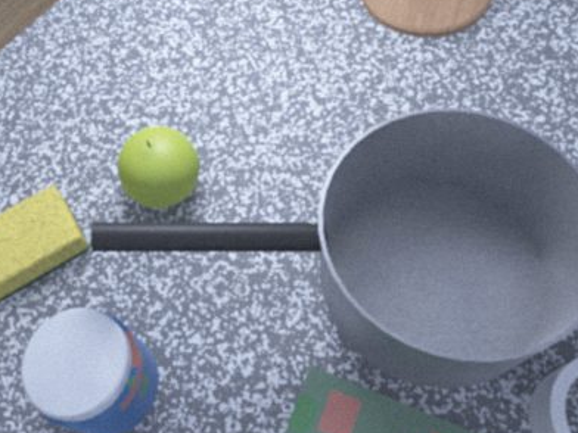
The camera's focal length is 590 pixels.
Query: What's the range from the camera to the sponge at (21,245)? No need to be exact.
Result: 53 cm
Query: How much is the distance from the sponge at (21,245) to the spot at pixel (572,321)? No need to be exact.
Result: 45 cm
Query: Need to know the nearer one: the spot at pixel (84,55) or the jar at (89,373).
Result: the jar at (89,373)
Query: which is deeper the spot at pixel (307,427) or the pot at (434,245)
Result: the pot at (434,245)
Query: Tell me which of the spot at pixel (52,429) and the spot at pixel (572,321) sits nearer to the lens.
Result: the spot at pixel (572,321)
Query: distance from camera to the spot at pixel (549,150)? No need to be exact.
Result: 47 cm
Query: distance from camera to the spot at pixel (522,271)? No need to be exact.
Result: 54 cm
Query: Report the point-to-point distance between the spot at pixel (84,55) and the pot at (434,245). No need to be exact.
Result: 45 cm
